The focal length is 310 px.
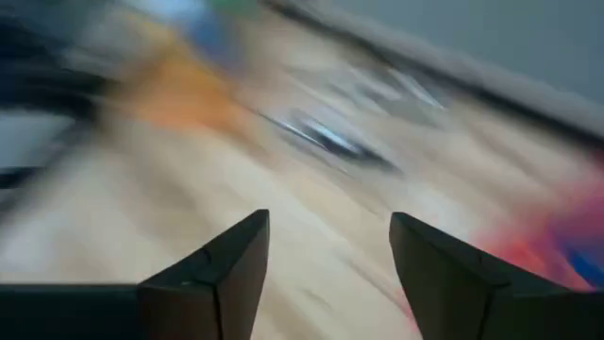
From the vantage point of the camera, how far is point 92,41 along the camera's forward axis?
0.631m

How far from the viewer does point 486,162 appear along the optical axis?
0.324 metres

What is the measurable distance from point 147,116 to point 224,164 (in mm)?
187

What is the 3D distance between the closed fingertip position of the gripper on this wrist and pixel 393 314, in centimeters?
24.4

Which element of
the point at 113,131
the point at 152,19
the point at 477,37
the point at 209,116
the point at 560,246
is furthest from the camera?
the point at 152,19

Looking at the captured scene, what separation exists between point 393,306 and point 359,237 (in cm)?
7.6

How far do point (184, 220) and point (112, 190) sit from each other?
155 millimetres

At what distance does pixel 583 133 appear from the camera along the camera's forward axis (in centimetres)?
30.2

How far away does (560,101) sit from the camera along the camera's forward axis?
0.320 metres

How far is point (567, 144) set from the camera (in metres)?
0.306

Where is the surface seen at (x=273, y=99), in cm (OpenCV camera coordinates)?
(-4.2, -10.4, 44.0)

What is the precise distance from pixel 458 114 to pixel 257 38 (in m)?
0.326

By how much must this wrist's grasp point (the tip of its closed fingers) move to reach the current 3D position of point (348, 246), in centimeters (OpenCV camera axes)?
(4.1, 6.4, 23.0)

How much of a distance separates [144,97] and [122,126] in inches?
2.47

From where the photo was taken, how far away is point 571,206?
0.288 meters

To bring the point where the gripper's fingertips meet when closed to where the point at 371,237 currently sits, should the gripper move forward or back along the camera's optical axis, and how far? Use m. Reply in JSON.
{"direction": "forward", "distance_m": 0.226}

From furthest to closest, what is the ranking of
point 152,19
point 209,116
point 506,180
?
point 152,19, point 209,116, point 506,180

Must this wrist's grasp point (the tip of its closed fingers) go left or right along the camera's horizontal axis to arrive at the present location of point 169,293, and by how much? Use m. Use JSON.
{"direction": "left", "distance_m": 0.029}

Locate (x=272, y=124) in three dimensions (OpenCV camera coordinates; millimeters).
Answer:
(-42, -66, 425)

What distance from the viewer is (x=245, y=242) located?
0.079 meters

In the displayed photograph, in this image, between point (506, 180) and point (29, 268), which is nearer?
point (506, 180)

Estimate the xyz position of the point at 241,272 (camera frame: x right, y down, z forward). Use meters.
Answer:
(-0.015, 0.024, 0.073)

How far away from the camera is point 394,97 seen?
0.381m

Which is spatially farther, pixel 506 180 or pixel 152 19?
pixel 152 19

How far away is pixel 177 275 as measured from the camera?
0.205 ft

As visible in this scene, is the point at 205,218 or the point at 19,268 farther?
the point at 19,268

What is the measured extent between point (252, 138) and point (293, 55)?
0.142 meters
